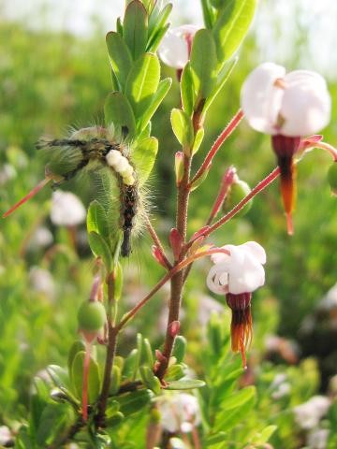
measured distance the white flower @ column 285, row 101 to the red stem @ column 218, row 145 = 12 mm.
